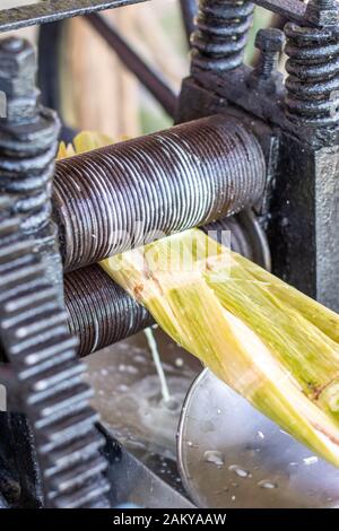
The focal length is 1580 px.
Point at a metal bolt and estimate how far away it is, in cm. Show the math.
Pixel: (268, 51)
Edge pixels: (264, 78), (272, 28)
Span in the image = √((272 - 264)² + (78 - 28)²) = 51 px
Physical span ≈ 4.3 cm
Distance = focal length · physical span / span in the image = 1580 · 4.3 / 51 = 133.2 cm
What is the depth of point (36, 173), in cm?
111.7
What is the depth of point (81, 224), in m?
1.227
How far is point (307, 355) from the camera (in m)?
1.220
